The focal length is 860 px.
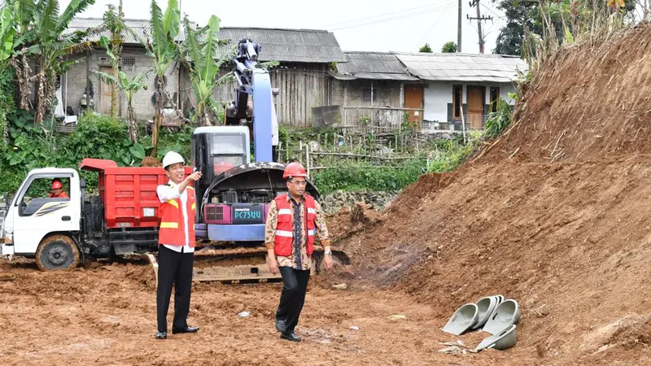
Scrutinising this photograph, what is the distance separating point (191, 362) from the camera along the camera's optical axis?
25.5 ft

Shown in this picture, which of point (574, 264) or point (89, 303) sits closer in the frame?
point (574, 264)

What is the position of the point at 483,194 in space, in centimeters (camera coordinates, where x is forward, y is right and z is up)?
(1424, 261, -19)

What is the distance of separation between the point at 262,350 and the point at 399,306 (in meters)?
3.83

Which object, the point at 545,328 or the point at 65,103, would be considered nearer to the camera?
the point at 545,328

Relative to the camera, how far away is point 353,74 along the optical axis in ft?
112

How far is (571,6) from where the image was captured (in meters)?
17.0

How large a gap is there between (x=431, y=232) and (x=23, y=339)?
724 cm

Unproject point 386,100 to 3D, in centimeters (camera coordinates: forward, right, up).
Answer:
(3553, 253, 339)

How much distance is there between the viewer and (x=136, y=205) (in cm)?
1620

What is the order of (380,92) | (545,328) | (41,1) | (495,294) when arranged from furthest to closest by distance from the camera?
1. (380,92)
2. (41,1)
3. (495,294)
4. (545,328)

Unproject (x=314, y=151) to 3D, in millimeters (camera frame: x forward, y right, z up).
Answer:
(28906, -367, 1048)

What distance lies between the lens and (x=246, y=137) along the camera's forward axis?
16.2 m

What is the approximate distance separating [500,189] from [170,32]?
16607mm

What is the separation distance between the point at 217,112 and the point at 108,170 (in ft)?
44.8

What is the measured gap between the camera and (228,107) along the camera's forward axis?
737 inches

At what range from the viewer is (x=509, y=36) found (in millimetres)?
47031

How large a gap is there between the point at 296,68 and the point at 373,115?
348 centimetres

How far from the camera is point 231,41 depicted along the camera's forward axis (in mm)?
33250

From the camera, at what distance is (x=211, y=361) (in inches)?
308

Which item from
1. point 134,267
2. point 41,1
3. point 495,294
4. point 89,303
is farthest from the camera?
point 41,1

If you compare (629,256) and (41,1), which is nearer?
(629,256)

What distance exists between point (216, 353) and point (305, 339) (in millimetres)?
1401
